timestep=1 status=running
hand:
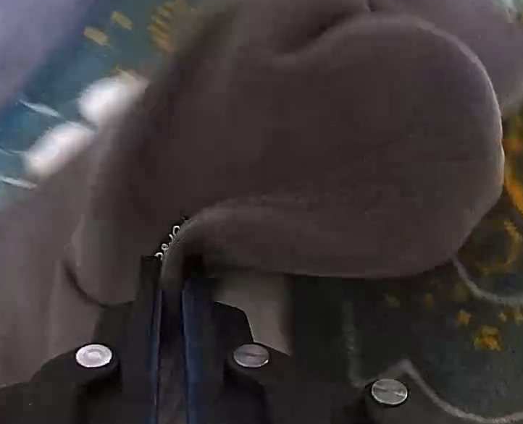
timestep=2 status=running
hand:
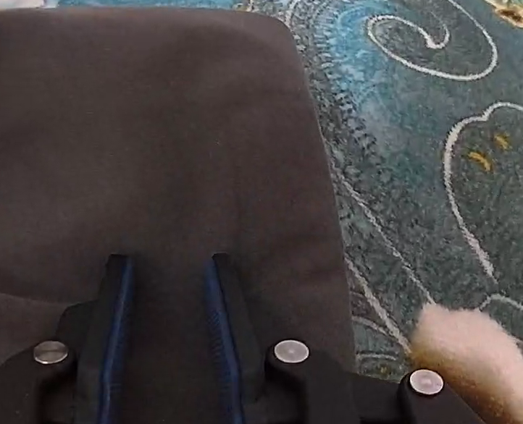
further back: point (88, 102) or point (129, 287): Point (88, 102)
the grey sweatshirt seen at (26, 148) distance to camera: 5.1in
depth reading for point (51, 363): 3.0in
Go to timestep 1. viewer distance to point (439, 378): 4.9in
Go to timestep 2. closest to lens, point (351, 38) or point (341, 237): Point (341, 237)
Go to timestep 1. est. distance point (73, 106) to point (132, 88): 1.6in
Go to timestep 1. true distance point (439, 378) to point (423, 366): 0.3in
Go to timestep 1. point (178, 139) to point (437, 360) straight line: 4.3in
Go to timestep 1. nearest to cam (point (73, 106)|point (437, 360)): Point (437, 360)
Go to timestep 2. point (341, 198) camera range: 6.3in
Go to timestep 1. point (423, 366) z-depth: 5.0in
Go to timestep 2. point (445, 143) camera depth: 7.0in
